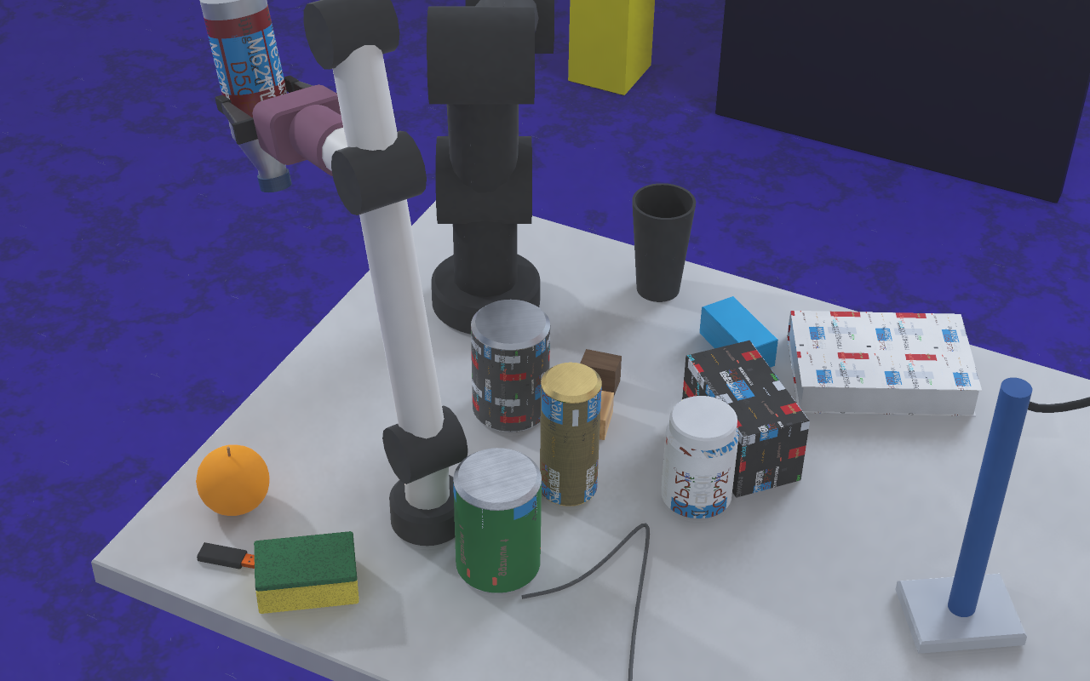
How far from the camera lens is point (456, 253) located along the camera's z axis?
5.616 ft

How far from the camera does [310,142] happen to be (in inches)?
53.86

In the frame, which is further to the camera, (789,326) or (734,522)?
(789,326)

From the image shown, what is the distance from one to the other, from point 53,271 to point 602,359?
1663mm

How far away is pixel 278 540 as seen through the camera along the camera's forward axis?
4.777ft

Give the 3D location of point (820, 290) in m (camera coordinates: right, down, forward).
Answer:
(0.490, -0.089, 3.007)

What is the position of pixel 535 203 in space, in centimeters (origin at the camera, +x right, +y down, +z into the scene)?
(-1.9, -26.1, 320.6)

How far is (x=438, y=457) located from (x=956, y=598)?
45.3 centimetres

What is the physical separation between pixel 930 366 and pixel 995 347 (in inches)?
51.28

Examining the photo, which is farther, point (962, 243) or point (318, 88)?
point (962, 243)

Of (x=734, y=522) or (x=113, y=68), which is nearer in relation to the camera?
(x=734, y=522)

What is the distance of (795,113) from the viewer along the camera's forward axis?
132.58 inches

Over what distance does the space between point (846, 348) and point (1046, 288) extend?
1481mm

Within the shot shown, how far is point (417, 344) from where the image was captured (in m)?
1.402

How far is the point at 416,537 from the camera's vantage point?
1.491 m

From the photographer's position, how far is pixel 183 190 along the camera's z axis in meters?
3.225

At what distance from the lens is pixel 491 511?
1390 mm
